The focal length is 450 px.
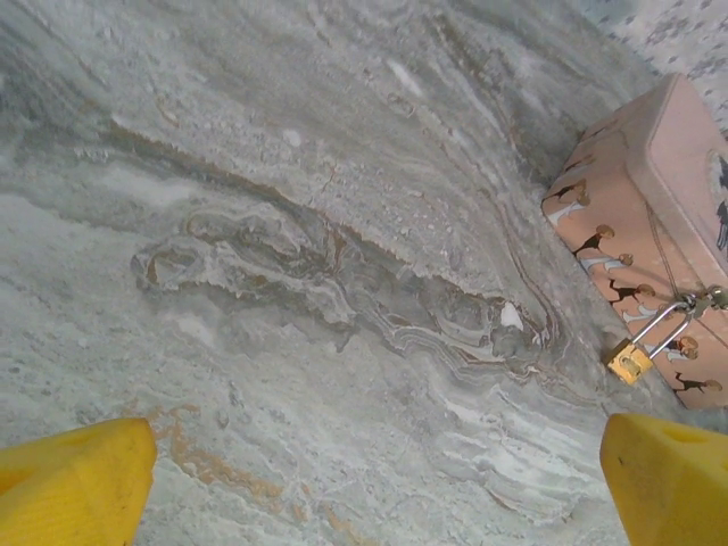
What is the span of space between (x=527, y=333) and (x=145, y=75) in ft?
0.878

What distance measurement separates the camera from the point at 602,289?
1.203 ft

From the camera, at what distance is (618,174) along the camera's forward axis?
30.7 cm

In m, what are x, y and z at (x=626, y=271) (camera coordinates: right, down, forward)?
(0.200, -0.002, 0.345)

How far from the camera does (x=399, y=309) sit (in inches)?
9.75

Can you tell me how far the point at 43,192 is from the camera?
0.554ft

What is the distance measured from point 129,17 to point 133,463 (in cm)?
21.2

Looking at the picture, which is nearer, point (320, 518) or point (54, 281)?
point (54, 281)

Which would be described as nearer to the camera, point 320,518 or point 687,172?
point 320,518

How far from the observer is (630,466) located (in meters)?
0.084

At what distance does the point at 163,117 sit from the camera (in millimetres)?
204

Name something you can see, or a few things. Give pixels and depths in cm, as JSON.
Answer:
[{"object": "padlock", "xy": [629, 361], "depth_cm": 33.0}]

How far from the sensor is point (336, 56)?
0.278 m

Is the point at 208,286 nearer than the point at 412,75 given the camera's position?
Yes

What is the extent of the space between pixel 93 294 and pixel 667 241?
1.136 feet

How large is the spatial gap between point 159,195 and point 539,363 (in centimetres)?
25.1

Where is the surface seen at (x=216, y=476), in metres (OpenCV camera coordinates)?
(-0.060, 0.079, 0.174)

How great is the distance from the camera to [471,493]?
23.8 centimetres
